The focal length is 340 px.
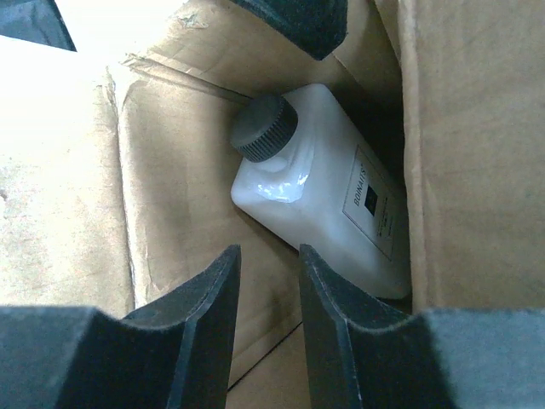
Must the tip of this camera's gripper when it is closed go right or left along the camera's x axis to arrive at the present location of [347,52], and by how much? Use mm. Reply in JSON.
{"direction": "right", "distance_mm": 33}

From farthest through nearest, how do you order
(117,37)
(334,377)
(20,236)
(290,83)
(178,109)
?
1. (117,37)
2. (290,83)
3. (178,109)
4. (20,236)
5. (334,377)

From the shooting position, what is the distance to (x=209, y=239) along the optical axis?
0.506ft

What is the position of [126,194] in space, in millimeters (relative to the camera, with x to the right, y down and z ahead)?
(-54, -5, 123)

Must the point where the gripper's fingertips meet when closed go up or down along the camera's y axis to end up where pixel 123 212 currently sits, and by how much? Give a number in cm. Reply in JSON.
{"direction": "up", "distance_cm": 1.8}

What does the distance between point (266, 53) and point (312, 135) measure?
0.127ft

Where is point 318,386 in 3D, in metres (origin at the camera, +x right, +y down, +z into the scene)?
(0.012, 0.045, 0.084)

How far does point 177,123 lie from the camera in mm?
140

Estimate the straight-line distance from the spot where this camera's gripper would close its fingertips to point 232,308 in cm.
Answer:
4.2

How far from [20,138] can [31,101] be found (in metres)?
0.012

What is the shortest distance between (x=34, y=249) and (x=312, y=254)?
0.094 metres

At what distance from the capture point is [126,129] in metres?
0.122

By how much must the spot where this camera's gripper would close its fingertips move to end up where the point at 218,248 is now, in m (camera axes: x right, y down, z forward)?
(-0.024, 0.000, 0.009)

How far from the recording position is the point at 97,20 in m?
0.252

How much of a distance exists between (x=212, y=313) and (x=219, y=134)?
0.330 ft

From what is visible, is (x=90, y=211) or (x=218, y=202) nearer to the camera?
(x=90, y=211)

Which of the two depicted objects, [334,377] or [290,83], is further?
[290,83]

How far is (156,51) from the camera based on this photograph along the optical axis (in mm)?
122

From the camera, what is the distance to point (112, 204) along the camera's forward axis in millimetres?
121

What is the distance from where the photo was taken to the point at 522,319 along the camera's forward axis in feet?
0.108

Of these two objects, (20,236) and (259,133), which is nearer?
(20,236)

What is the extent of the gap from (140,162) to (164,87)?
3.3cm

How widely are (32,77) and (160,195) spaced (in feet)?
0.182

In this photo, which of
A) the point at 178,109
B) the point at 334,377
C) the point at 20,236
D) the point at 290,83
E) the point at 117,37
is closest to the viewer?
the point at 334,377

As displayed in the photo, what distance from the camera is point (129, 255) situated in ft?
0.409

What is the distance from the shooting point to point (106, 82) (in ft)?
0.394

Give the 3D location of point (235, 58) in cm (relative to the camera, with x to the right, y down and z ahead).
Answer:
(-1.5, -6.0, 13.4)
